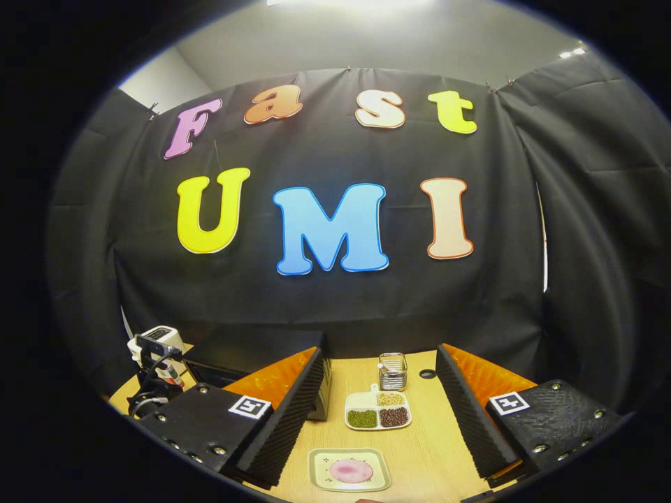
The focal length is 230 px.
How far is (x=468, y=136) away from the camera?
64.3 centimetres

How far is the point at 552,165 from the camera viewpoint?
477 mm

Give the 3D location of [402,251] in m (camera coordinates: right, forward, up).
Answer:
(0.206, 0.668, -0.001)

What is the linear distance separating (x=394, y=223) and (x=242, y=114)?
0.767 metres

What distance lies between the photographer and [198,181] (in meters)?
0.686

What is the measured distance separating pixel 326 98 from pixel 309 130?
7.92 inches

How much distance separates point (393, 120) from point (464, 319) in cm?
85.9

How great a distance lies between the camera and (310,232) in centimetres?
68.2

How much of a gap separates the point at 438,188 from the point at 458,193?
0.241ft

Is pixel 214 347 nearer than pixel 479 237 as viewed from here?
Yes

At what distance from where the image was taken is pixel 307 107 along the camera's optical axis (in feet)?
2.228

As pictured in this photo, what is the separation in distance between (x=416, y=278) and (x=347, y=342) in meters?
0.334

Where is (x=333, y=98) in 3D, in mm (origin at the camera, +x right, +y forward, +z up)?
(-44, 679, 664)

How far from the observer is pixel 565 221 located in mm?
466

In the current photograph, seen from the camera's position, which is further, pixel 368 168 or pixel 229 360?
pixel 368 168

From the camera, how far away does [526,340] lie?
1.967 ft

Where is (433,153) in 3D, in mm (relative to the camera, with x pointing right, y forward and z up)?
(320, 654, 391)

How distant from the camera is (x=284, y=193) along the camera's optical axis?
68.5 cm

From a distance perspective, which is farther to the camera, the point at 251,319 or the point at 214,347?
the point at 251,319

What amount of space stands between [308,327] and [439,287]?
454 millimetres

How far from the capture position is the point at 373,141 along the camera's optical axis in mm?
666
